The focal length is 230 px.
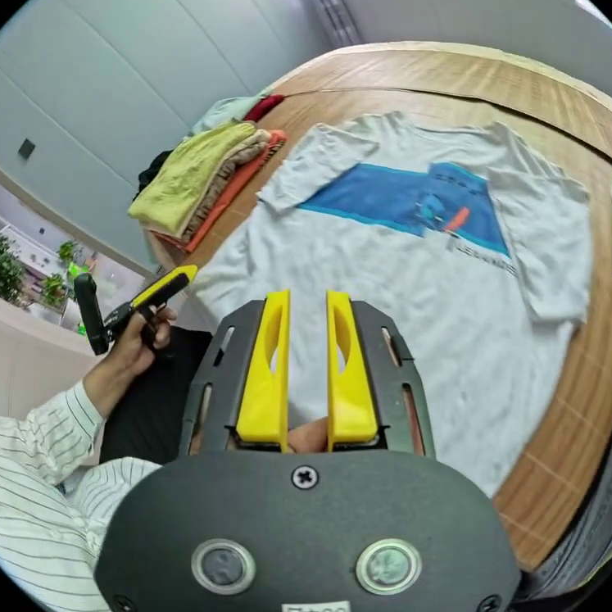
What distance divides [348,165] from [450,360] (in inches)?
14.74

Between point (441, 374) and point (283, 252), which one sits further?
point (283, 252)

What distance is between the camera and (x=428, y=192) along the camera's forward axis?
293 millimetres

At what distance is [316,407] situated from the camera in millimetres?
250

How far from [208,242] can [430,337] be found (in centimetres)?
46.2

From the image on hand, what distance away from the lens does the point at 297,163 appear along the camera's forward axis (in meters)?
0.42

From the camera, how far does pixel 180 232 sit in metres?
0.44

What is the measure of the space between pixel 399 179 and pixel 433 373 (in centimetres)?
30.3

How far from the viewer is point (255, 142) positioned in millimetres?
479

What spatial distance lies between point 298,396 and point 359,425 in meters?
0.22

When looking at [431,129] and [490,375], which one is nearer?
[490,375]

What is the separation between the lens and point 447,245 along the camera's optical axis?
259mm

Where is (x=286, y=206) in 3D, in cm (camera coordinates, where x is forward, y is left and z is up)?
(38.9, 3.6, 17.8)

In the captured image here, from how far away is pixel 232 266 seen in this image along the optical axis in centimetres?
39.0

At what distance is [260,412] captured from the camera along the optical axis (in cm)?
6.4

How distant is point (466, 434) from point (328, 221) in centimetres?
34.3

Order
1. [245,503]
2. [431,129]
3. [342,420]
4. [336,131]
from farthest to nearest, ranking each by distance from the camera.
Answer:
[336,131] → [431,129] → [342,420] → [245,503]

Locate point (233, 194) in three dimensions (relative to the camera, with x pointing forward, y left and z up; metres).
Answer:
(0.497, 0.176, 0.266)

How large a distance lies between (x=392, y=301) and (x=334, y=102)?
0.66 m

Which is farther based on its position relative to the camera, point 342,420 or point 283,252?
point 283,252

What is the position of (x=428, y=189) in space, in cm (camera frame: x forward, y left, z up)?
(29.5, -18.7, 17.9)

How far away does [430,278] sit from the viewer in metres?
0.25

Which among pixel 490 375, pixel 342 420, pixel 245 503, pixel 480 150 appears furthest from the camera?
pixel 480 150
